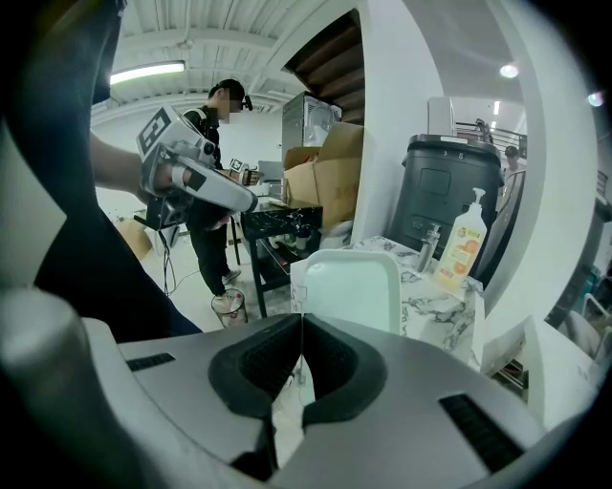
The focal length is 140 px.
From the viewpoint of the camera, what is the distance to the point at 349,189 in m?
1.034

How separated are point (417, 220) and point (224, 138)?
3.487m

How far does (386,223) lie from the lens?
3.683 feet

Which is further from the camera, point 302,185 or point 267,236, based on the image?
point 302,185

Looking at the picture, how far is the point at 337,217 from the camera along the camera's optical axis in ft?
3.443

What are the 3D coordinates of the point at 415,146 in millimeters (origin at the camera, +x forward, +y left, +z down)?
(586, -599, -520)

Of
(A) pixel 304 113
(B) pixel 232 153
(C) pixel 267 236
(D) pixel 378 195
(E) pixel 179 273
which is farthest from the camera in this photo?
(B) pixel 232 153

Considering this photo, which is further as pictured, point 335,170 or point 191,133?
point 335,170

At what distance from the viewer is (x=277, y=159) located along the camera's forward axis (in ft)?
10.144

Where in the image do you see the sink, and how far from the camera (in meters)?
(430, 287), 0.368 meters

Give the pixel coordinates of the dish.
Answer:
[353,289]

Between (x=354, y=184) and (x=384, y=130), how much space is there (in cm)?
44.4

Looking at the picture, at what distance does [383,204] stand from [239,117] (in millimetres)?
3358

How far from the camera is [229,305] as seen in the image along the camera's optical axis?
0.970 m

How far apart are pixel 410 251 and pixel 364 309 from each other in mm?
510

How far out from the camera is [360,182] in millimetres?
880

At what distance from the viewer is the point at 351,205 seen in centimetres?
109.0

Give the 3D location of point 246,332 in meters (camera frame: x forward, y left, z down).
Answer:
(0.070, 0.033, 0.051)

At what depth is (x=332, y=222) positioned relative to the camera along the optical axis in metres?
1.045
